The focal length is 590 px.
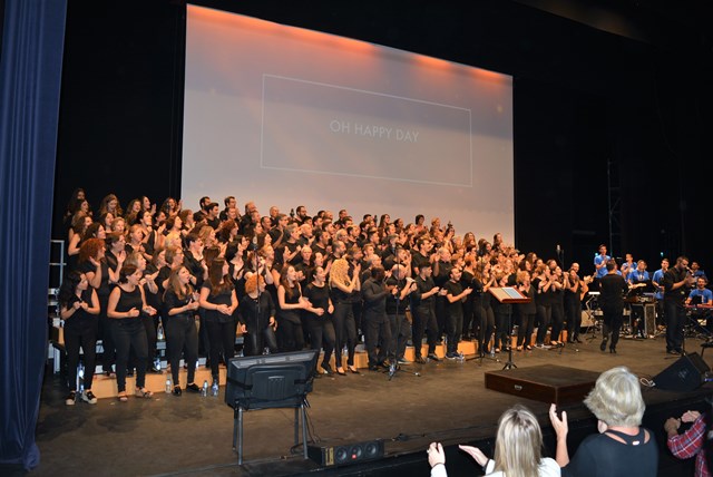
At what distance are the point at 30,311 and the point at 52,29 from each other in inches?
84.9

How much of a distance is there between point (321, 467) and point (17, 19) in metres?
3.97

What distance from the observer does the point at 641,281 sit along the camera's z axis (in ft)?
45.1

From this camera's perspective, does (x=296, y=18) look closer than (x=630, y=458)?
No

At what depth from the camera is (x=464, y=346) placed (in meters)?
9.98

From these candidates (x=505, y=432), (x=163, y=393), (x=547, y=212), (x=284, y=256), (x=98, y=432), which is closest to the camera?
(x=505, y=432)

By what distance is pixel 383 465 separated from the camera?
4160 mm

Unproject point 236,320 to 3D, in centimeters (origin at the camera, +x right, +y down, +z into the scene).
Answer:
(-150, 103, 741)

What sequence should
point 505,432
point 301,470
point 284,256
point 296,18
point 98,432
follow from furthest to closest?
1. point 296,18
2. point 284,256
3. point 98,432
4. point 301,470
5. point 505,432

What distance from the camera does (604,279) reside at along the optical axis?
10.3 m

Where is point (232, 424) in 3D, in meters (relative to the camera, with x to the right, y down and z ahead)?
(-1.18, 1.77, 5.62)

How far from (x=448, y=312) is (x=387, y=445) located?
5113 millimetres

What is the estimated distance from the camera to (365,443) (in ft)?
13.4

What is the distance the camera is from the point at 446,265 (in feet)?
31.9

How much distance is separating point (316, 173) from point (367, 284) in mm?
3534

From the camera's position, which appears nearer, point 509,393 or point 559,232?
point 509,393

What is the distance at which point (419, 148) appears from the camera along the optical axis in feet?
41.8

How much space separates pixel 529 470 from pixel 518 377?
4821 millimetres

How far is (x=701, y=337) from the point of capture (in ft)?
42.3

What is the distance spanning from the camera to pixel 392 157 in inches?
487

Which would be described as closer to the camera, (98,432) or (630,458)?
(630,458)

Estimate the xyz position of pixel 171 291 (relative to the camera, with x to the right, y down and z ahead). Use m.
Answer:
(-2.14, 0.61, 6.81)

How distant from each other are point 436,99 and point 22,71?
983 cm
